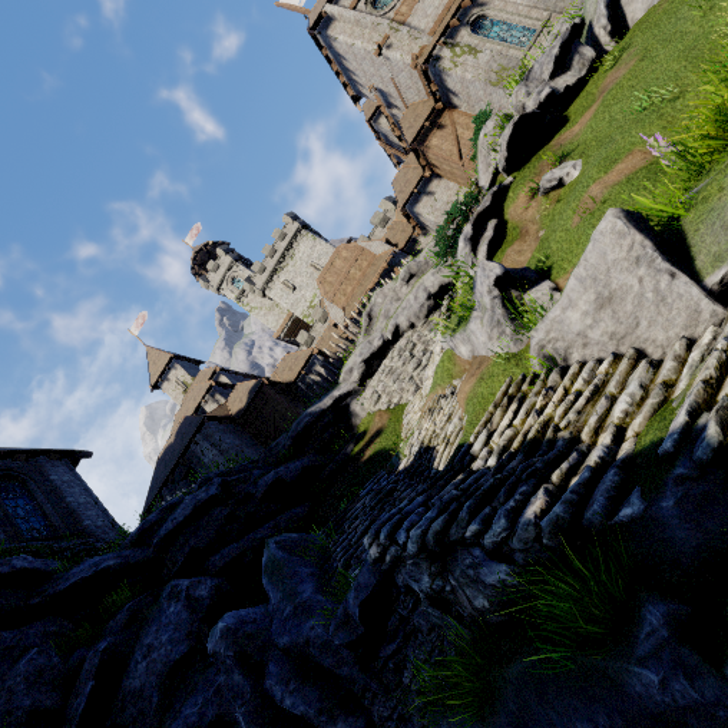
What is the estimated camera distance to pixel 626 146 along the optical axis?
30.2 feet

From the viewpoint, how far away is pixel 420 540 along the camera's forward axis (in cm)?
564

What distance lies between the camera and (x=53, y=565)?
15217 millimetres

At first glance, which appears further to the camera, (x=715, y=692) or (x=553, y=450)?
(x=553, y=450)

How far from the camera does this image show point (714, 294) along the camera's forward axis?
5101 mm

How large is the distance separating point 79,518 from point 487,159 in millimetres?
20860

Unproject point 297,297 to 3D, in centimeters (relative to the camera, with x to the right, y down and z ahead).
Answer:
(-823, -852, 5819)

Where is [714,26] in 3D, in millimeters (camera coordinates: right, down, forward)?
(7089, -6820, 8716)

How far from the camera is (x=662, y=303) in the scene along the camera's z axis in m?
5.39

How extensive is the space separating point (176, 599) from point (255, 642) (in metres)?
4.86

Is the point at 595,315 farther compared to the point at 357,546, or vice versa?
the point at 357,546

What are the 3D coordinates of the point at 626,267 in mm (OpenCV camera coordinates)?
(3353, -1235, 5629)

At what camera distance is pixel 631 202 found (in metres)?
7.97

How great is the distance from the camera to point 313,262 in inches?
2273

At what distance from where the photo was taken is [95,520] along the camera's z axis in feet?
64.8

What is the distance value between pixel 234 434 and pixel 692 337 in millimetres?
26190

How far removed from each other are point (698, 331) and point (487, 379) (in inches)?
163

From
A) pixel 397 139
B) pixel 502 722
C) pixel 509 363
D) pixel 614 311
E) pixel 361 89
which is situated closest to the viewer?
pixel 502 722

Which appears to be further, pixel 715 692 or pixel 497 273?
pixel 497 273

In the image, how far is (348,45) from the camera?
2825cm

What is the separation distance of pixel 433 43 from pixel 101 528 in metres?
28.9

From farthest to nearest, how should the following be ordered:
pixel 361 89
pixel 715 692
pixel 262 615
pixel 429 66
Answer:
pixel 361 89, pixel 429 66, pixel 262 615, pixel 715 692

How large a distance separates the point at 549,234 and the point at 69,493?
21.3 m
